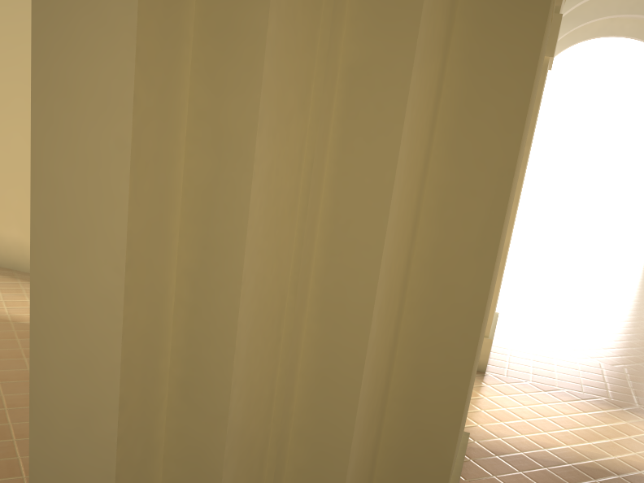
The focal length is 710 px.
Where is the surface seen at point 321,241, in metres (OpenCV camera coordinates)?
(0.00, 0.00, 3.20)

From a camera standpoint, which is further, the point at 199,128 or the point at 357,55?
the point at 357,55

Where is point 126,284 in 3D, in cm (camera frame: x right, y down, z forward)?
(-62, 13, 224)

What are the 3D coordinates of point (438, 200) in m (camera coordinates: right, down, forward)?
(0.64, -0.22, 4.03)

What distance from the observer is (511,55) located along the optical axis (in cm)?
384

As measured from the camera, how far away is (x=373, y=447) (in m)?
4.02

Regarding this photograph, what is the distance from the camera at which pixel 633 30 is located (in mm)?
22980

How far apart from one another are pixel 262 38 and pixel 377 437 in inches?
99.8

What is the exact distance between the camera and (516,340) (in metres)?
10.2

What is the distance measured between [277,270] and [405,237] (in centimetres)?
101

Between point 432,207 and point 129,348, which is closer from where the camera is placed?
point 129,348

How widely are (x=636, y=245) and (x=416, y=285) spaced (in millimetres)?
21893

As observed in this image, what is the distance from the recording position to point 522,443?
6566mm

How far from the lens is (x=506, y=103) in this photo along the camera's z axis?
3874 mm

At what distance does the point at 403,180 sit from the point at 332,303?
0.64 meters

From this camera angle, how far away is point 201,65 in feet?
8.01

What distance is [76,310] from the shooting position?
2292 mm

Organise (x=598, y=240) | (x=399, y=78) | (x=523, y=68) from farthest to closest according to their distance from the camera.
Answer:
1. (x=598, y=240)
2. (x=523, y=68)
3. (x=399, y=78)

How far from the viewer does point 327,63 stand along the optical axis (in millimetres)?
2906

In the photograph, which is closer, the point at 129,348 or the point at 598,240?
the point at 129,348

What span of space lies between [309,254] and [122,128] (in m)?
1.17

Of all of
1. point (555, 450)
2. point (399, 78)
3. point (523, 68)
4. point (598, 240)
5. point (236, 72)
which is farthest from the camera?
point (598, 240)

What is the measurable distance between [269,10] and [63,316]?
1.18 m
